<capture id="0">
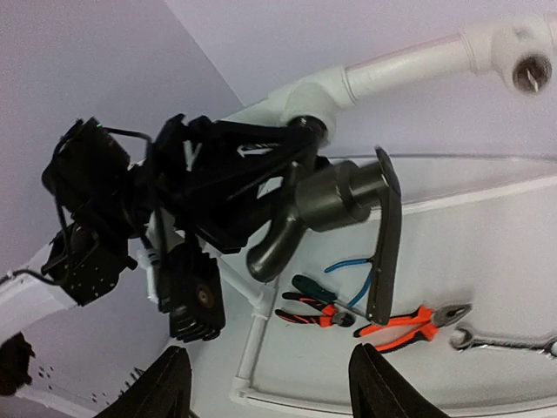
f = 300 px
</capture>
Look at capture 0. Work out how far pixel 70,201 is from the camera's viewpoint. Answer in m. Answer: 0.211 metres
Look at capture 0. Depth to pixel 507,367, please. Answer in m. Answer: 0.286 metres
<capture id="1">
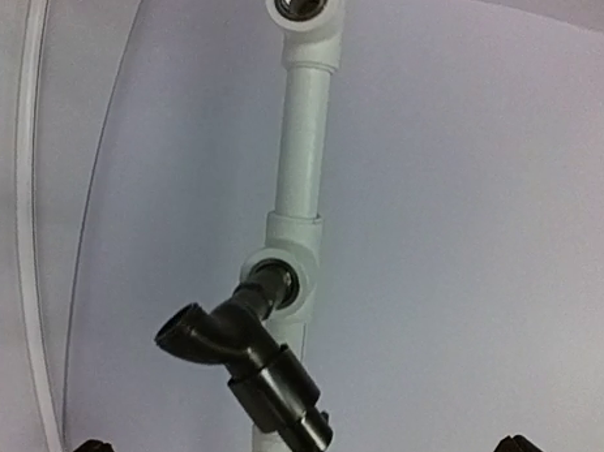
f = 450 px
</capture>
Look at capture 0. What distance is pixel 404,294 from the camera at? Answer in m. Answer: 0.456 metres
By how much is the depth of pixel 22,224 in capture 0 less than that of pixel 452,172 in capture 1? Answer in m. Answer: 0.220 metres
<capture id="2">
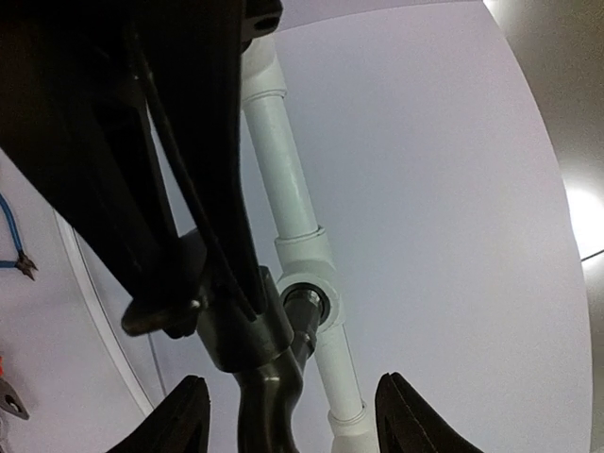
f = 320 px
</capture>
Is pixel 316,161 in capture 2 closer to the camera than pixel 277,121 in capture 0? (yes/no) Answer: no
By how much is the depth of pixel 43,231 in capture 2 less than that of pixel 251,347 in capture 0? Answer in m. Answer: 0.149 metres
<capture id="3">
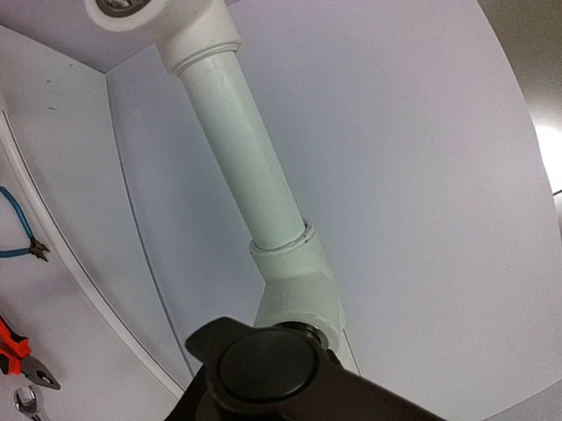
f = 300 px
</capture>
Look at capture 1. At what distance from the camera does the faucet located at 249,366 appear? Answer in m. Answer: 0.164 metres
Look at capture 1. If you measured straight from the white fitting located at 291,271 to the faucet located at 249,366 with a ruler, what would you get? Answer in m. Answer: 0.079 metres
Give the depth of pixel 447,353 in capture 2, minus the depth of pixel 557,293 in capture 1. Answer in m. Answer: -0.098 metres
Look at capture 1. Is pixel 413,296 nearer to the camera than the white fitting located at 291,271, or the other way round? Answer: the white fitting located at 291,271
